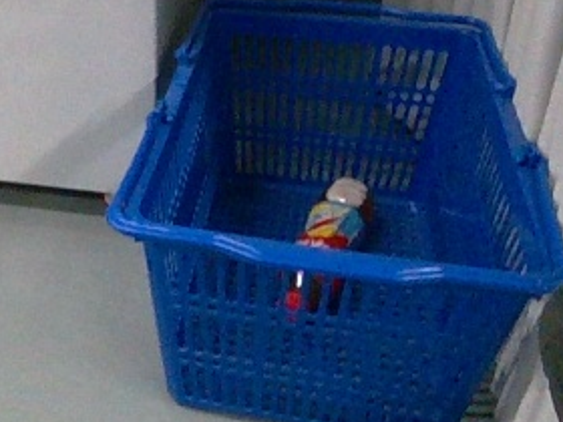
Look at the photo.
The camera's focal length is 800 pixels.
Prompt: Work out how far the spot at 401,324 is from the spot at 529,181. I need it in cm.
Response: 15.0 centimetres

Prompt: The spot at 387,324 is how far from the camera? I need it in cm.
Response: 66.5 centimetres

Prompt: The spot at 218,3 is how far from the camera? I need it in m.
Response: 0.902 metres

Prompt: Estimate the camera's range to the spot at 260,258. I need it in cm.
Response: 59.5 centimetres

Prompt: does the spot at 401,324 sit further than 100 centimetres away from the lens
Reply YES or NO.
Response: NO

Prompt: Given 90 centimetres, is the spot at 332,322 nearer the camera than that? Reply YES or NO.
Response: YES

